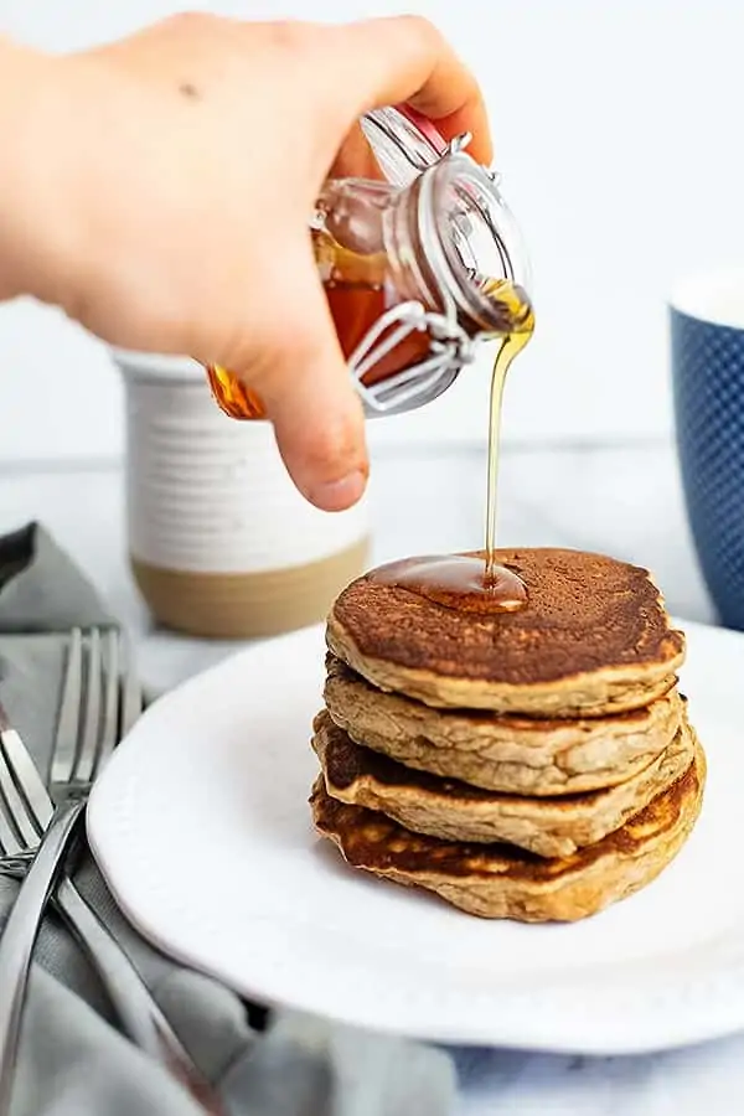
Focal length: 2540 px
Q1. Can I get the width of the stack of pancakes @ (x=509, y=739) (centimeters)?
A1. Approximately 10.1 cm.

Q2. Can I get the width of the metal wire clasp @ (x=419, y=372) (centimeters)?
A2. Approximately 3.0 cm.

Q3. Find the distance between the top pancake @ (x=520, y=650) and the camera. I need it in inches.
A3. Approximately 26.0 in.

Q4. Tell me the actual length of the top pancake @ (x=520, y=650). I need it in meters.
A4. Approximately 0.093 m.

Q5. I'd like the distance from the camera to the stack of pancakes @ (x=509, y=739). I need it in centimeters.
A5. Approximately 64.6 cm.

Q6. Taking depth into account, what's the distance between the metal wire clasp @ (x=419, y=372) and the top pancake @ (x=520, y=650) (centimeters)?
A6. Approximately 8.0 cm.

